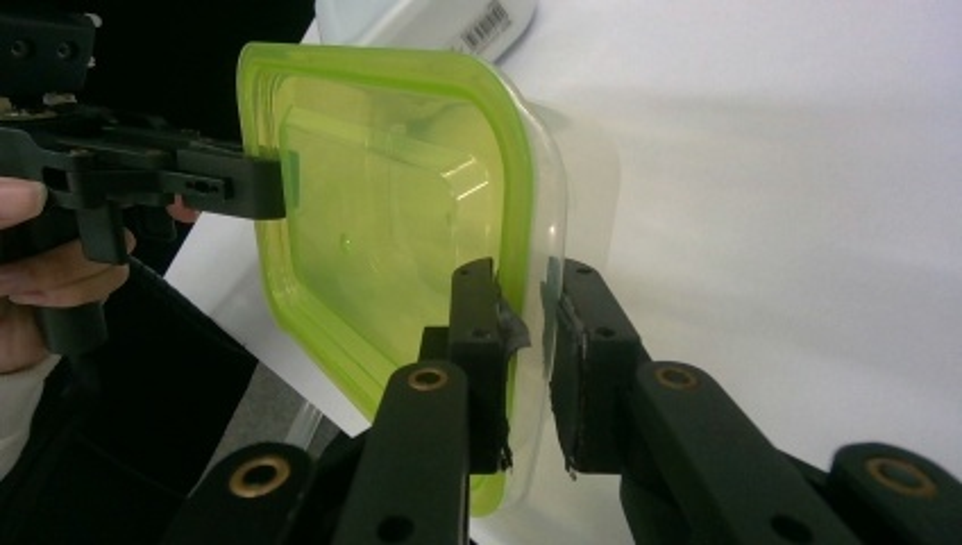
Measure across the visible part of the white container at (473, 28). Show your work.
Real span ≈ 11.7 cm
Edges: (318, 30), (522, 30)
Span in the image = 522 − 318 = 204 px
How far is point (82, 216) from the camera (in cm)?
18.5
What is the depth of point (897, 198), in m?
0.138
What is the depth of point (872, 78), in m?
0.154
